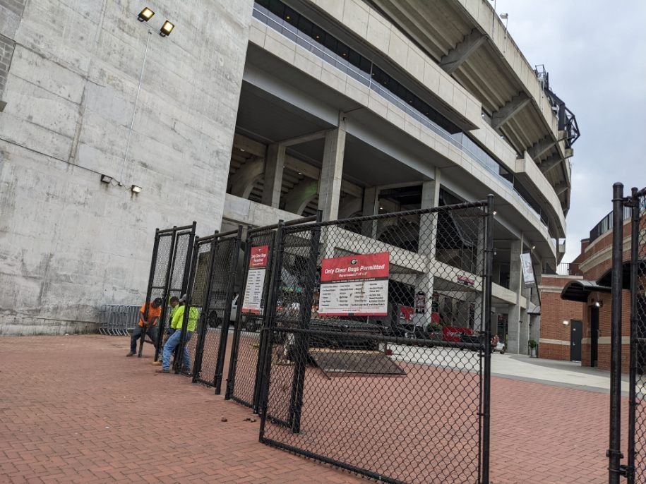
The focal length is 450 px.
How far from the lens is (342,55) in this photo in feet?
82.9

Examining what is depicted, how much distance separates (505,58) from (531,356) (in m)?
22.3

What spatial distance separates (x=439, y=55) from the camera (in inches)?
1318

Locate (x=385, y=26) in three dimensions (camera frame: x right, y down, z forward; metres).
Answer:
(3.64, -12.50, 25.98)

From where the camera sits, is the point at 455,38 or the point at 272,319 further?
the point at 455,38

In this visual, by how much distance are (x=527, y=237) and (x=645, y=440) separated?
153ft

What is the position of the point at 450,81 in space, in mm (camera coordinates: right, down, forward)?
(8682, -10913, 30469)

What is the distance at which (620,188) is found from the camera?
11.2 ft

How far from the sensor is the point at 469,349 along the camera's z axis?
3.61m

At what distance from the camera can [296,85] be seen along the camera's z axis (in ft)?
78.6

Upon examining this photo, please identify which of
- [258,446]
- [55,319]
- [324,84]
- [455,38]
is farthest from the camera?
[455,38]

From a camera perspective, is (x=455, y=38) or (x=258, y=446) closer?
(x=258, y=446)

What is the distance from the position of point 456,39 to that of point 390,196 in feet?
42.0

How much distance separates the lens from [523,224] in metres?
44.0

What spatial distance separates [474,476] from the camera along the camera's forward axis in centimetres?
447

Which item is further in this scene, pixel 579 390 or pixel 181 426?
pixel 579 390

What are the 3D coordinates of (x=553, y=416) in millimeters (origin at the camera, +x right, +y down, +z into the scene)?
(3992, 3021, 7754)

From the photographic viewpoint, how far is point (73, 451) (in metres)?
4.09

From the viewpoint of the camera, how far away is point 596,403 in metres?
9.52

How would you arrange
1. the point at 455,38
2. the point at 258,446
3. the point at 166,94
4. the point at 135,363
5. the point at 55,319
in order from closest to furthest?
the point at 258,446, the point at 135,363, the point at 55,319, the point at 166,94, the point at 455,38

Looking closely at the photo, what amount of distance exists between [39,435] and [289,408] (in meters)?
2.56

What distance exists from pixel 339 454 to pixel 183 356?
16.8ft

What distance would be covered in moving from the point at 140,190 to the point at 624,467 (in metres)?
16.2
